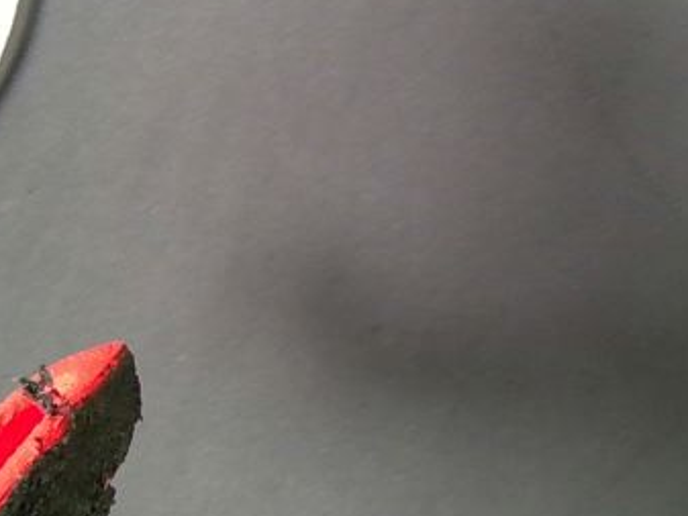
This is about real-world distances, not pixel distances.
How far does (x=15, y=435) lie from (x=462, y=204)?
0.10m

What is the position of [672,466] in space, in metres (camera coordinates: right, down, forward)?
(0.077, 0.049, 0.181)

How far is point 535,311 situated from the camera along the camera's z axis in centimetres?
16.9

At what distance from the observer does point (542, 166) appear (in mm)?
155

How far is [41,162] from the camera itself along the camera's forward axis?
167 millimetres

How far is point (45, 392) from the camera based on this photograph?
8.9cm

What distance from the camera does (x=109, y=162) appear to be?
165 millimetres

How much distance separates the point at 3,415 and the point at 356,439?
11.2cm

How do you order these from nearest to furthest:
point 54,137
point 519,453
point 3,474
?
1. point 3,474
2. point 54,137
3. point 519,453

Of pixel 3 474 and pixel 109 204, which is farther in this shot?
pixel 109 204

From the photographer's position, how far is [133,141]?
0.535 feet

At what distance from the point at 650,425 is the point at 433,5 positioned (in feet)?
0.35

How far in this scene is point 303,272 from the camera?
0.17m

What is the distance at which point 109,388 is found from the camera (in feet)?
0.31

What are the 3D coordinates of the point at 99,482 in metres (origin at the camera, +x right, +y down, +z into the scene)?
(-0.026, 0.024, 0.093)

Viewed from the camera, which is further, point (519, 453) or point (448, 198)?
point (519, 453)

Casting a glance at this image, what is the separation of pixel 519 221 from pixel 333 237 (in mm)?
39

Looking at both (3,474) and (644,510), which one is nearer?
(3,474)

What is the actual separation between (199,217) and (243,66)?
3.4cm

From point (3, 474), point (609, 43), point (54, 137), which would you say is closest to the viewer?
point (3, 474)

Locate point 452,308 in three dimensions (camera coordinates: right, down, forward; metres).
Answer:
(0.024, 0.011, 0.171)

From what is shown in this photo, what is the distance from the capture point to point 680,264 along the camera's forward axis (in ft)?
0.53

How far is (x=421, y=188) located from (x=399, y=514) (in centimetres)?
8.3
